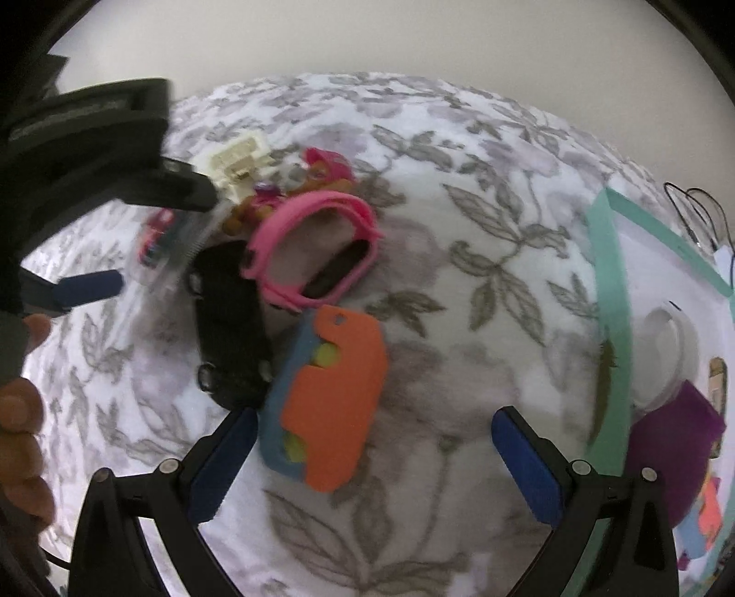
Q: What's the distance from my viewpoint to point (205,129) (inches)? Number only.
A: 9.5
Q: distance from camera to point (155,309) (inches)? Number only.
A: 5.6
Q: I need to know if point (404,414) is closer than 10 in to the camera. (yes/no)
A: yes
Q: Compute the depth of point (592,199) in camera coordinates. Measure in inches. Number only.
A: 6.4
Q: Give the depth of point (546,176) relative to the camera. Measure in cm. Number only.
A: 17.1
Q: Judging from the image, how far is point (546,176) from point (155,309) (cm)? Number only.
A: 29.9
